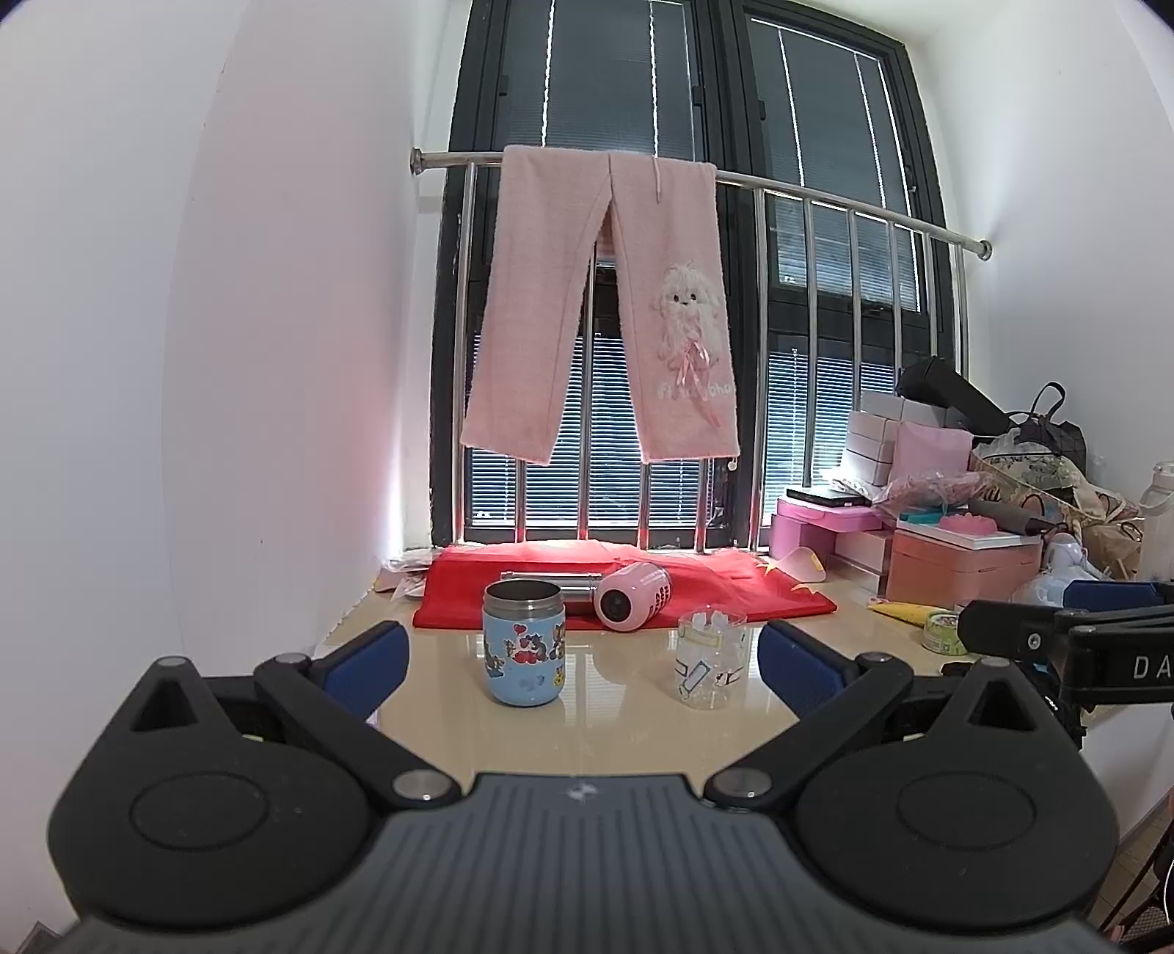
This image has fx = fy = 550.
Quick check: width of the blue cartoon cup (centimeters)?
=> 7.6 centimeters
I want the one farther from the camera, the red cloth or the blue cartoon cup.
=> the red cloth
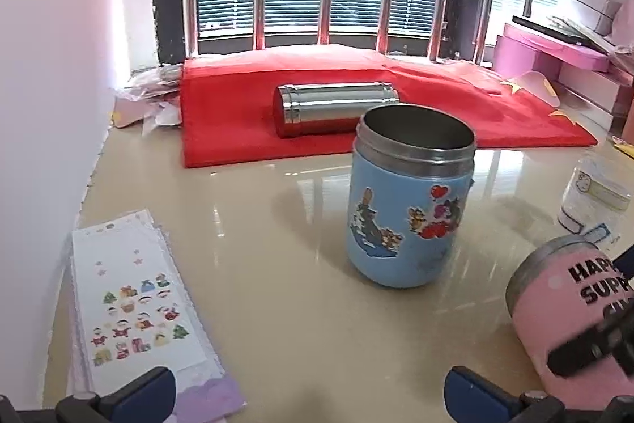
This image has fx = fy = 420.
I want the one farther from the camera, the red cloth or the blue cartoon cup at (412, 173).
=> the red cloth
